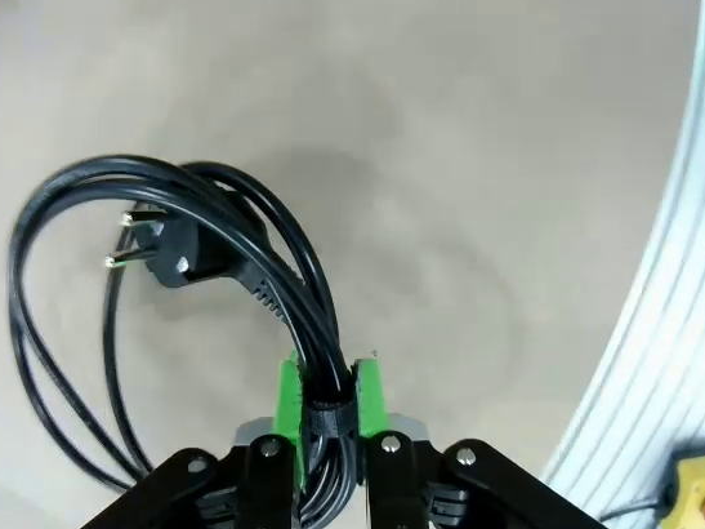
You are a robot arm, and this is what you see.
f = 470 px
camera to the spot at [459, 247] distance pls
In cm, please.
Close to 19.4 cm.
How far away from the viewer does the spot at [431, 21] sit (cm)?
Somewhere near 16.9 cm.
How far does the spot at [276, 293] lie from the point of view of this shot (cm)?
Roughly 13.7 cm.
please estimate depth for the spot at [382, 494]
In cm, please.
The camera is 9.0 cm from the spot at [382, 494].
